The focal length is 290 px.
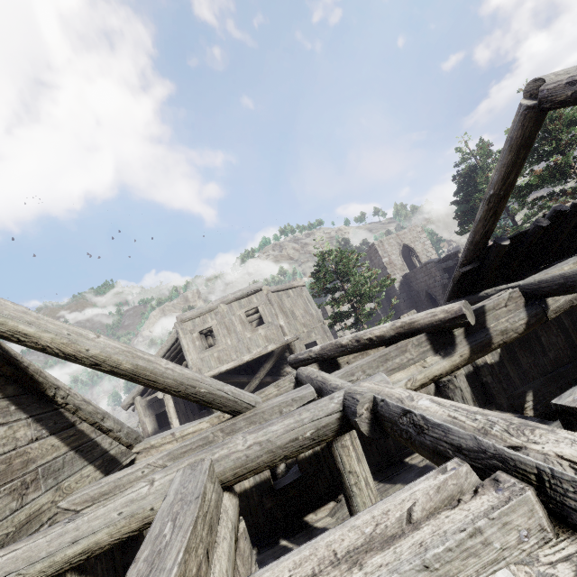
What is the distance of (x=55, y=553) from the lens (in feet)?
8.99

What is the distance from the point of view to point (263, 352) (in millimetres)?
13391

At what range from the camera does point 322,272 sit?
1967 cm

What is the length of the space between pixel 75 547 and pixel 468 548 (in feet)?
11.7

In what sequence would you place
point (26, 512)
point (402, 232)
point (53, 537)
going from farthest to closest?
point (402, 232) > point (26, 512) > point (53, 537)

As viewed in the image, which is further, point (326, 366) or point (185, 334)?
point (185, 334)

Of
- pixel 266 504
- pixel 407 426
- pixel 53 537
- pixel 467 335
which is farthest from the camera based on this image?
pixel 266 504

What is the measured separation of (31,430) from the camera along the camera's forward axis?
423 cm

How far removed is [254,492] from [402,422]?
20.2ft

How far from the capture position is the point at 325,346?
721 cm

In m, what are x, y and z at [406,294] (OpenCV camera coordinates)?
(12.27, 0.61, 30.09)

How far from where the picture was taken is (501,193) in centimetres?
577

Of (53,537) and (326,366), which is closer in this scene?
(53,537)

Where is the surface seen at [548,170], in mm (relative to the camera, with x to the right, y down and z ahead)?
(11861, -5365, 13156)

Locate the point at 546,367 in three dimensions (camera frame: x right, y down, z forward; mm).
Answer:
(7421, 2267, 8289)

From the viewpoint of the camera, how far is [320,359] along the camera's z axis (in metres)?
7.39

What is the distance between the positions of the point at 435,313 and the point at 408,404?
3501mm

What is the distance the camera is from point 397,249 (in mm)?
31078

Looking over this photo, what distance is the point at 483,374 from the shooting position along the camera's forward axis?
25.9 feet

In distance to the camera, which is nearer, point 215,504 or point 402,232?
point 215,504

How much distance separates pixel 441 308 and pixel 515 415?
4.45 meters

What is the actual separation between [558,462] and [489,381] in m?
8.29

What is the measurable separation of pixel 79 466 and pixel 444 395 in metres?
6.47
